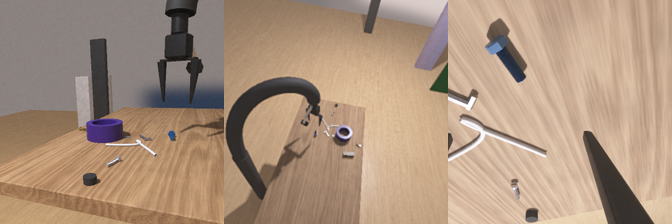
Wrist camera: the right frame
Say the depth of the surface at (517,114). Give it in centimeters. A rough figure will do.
About 23 centimeters from the camera.
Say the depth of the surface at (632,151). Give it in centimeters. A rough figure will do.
The camera is 30 centimeters from the surface at (632,151).
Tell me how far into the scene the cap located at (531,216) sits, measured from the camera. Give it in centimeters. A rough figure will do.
Approximately 37 centimeters.
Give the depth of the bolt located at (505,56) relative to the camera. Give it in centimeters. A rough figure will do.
Looks like 18 centimeters.
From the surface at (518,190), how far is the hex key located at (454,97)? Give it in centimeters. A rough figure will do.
Roughly 20 centimeters in a straight line.
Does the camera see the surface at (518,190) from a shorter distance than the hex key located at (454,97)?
Nope.
